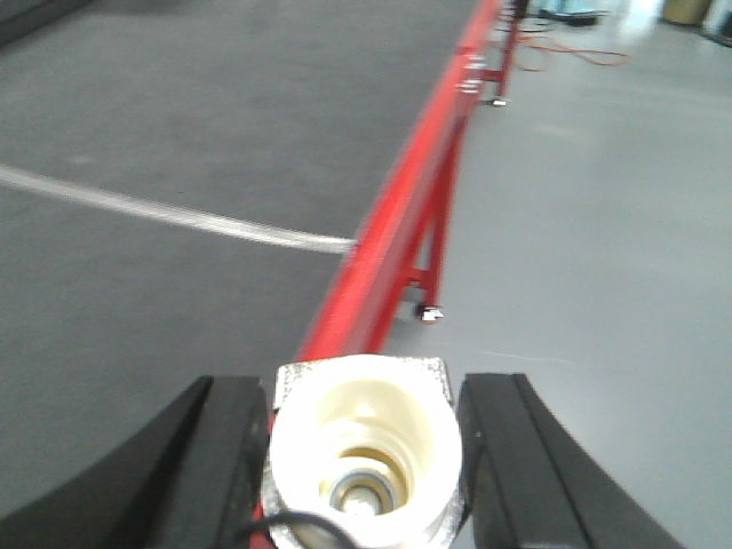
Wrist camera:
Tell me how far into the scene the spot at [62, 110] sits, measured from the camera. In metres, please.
Its depth is about 0.930 metres.
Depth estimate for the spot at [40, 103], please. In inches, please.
It's roughly 38.3 inches from the lens.
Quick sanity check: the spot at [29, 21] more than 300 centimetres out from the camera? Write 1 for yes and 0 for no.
0
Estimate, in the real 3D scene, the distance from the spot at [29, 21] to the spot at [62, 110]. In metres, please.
roughly 0.420 metres
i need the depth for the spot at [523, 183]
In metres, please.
Approximately 2.349 metres.
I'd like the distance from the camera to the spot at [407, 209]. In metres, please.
I'd estimate 0.736 metres.
